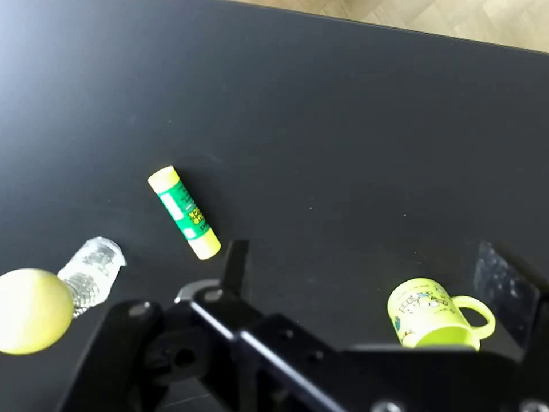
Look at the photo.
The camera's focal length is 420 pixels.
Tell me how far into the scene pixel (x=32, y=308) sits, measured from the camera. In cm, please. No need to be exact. Approximately 36 cm.
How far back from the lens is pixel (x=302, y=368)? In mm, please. Estimated at 81 mm.
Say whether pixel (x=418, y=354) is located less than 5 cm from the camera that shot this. No
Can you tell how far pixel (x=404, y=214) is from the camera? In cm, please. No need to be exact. Roughly 52 cm from the viewpoint.
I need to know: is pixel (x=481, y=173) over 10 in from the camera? Yes
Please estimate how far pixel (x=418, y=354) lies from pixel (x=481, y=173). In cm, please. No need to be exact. I get 47 cm.
